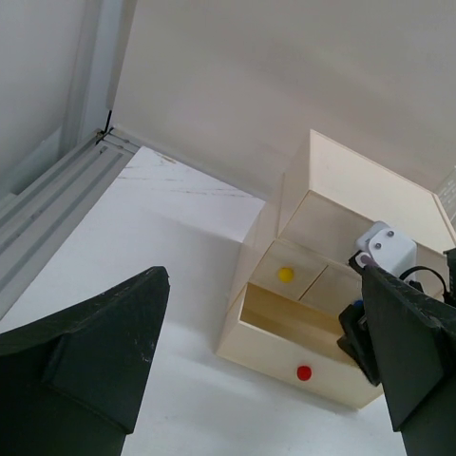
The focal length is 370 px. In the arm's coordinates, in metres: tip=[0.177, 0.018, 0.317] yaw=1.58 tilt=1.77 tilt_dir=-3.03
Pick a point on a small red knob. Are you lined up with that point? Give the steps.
Small red knob: pixel (305, 372)
Spot straight below the gripper: below the image
Gap right in the image ≈ 0.183 m
Gap up in the image ≈ 0.154 m
Image right, in the arm's axes = (cos(yaw), sin(yaw)) = (cos(1.58), sin(1.58)) = (-0.009, 1.000)
Image up, in the arm's axes = (-sin(yaw), cos(yaw)) = (-1.000, -0.009)
Move = gap right × image right + gap up × image up = 0.183 × (-0.009, 1.000) + 0.154 × (-1.000, -0.009) = (-0.156, 0.182) m
New position = tip + move = (0.177, 0.018) + (-0.156, 0.182) = (0.021, 0.200) m
Length of the move = √((-0.156)² + 0.182²) = 0.240 m
Lined up (within 0.02 m)? 0.240 ≥ 0.02, so no
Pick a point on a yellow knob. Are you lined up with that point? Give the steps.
Yellow knob: pixel (286, 273)
Spot straight below the gripper: below the image
Gap right in the image ≈ 0.115 m
Gap up in the image ≈ 0.228 m
Image right, in the arm's axes = (cos(yaw), sin(yaw)) = (cos(1.58), sin(1.58)) = (-0.009, 1.000)
Image up, in the arm's axes = (-sin(yaw), cos(yaw)) = (-1.000, -0.009)
Move = gap right × image right + gap up × image up = 0.115 × (-0.009, 1.000) + 0.228 × (-1.000, -0.009) = (-0.229, 0.113) m
New position = tip + move = (0.177, 0.018) + (-0.229, 0.113) = (-0.052, 0.131) m
Length of the move = √((-0.229)² + 0.113²) = 0.255 m
Lined up (within 0.02 m)? 0.255 ≥ 0.02, so no
